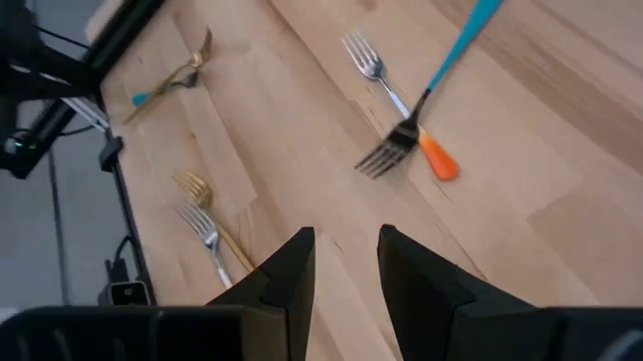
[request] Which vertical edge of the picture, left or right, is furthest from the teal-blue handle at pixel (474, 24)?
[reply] left
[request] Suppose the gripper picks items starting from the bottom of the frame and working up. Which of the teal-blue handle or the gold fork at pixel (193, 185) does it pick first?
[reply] the gold fork
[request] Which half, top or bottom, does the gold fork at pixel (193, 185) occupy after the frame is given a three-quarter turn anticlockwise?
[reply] top
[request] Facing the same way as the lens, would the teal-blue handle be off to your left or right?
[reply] right
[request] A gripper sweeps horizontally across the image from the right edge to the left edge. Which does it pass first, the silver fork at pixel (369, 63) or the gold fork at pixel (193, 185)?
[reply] the silver fork
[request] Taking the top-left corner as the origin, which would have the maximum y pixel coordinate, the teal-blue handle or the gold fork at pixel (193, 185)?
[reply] the gold fork
